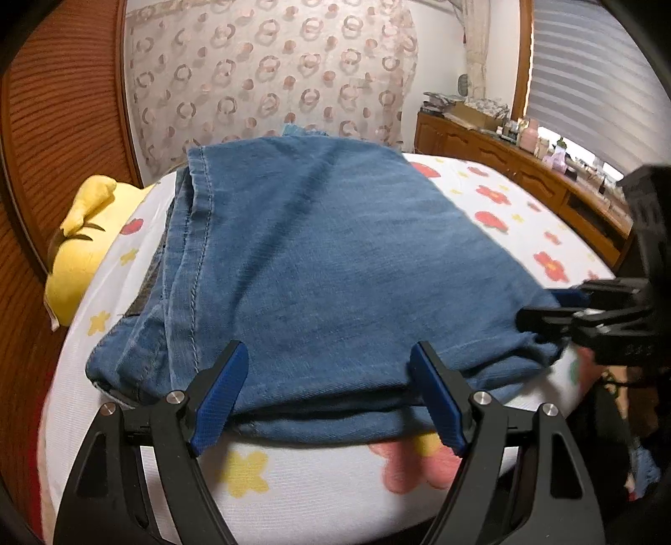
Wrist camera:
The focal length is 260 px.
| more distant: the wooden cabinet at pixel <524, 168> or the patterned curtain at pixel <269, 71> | patterned curtain |
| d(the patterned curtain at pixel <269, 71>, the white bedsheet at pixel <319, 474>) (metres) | 2.176 |
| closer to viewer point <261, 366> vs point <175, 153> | point <261, 366> |
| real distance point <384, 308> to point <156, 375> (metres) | 0.126 |
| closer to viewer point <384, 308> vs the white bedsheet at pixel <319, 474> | white bedsheet at pixel <319, 474> |
